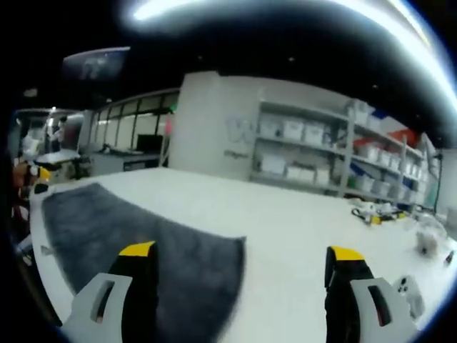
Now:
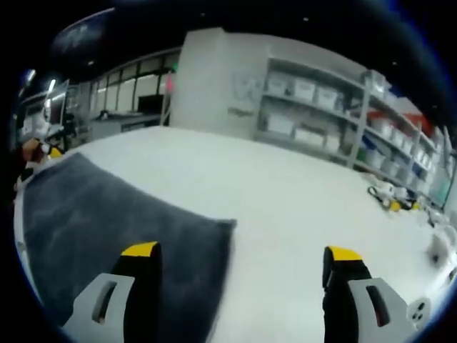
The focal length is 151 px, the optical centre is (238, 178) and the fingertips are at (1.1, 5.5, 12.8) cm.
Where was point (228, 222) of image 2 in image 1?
[239, 238]
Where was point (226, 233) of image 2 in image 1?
[238, 247]
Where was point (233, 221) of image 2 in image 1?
[243, 237]
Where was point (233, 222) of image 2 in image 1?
[244, 238]
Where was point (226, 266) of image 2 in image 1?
[240, 273]
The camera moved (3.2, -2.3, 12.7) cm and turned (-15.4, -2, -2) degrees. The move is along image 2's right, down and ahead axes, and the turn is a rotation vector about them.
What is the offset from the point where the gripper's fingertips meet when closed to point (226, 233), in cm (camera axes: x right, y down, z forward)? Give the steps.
In image 1: (238, 247)
Lens distortion: too large to triangulate
Estimated depth ≈ 20.7 cm
Right of the camera ≈ -1.8 cm
Down from the camera ≈ 7.8 cm
Offset = (right, down, depth) - fingertips = (-1.8, 7.8, 20.7) - (1.1, 5.5, 12.8) = (-2.9, 2.3, 7.9) cm
If I closed now, would that point be between the fingertips? no
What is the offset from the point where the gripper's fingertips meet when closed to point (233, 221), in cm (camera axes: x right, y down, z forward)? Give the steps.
In image 1: (243, 237)
Lens distortion: too large to triangulate
Estimated depth ≈ 22.3 cm
Right of the camera = (x - centre x) * depth / focal length = (233 - 238) * 22.3 / 151 = -0.7 cm
Down from the camera = (y - centre y) * depth / focal length = (221 - 178) * 22.3 / 151 = 6.4 cm
Offset = (right, down, depth) - fingertips = (-0.7, 6.4, 22.3) - (1.1, 5.5, 12.8) = (-1.8, 0.9, 9.5) cm
If I closed now, would that point be between the fingertips? no
